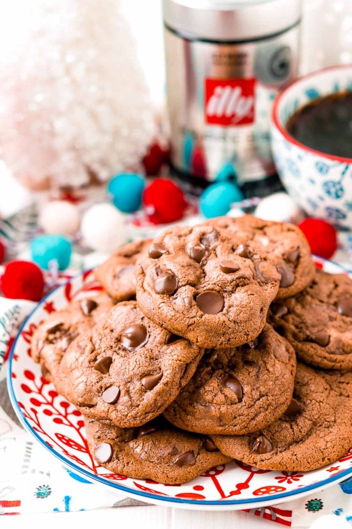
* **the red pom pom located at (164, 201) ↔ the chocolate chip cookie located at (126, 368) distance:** 6.9 inches.
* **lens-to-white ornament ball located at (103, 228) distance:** 21.5 inches.
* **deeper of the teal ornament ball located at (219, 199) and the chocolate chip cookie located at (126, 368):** The teal ornament ball.
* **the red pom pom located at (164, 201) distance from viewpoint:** 22.4 inches.
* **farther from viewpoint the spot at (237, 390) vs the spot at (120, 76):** The spot at (120, 76).
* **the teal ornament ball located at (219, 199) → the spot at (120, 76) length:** 4.1 inches.
